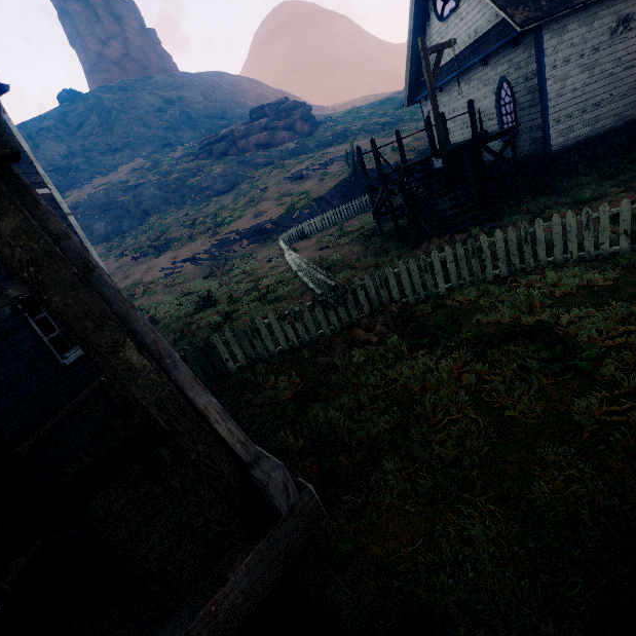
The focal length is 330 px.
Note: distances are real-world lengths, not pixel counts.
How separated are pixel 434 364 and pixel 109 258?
34.9 m

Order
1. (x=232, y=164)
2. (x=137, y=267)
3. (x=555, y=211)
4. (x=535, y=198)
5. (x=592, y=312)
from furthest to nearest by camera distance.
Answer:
1. (x=232, y=164)
2. (x=137, y=267)
3. (x=535, y=198)
4. (x=555, y=211)
5. (x=592, y=312)

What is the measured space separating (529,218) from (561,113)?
216 inches

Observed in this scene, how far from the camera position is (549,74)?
1105cm

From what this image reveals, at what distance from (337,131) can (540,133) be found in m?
37.6

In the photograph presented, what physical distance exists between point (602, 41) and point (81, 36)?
91.3m

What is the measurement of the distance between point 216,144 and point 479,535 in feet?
171

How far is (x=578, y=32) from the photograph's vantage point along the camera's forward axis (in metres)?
10.7

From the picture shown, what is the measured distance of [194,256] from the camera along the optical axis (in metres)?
24.9

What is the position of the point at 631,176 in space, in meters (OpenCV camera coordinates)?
(9.12, -4.13, 9.62)

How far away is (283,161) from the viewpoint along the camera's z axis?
38.8 metres

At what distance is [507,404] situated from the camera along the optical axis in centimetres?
397

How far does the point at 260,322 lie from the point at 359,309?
2377 mm

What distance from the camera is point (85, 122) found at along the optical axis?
5591 cm

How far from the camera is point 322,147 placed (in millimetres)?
42705

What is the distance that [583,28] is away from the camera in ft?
35.0

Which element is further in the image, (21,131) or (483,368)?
(21,131)

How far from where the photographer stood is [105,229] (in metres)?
38.8

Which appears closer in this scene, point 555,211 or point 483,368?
point 483,368

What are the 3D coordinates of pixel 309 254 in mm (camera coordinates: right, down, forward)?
(-408, -3125, 16075)

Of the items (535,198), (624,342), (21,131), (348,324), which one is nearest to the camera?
(624,342)

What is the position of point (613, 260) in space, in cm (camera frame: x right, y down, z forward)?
(542, -106, 606)

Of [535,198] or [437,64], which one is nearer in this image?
[437,64]
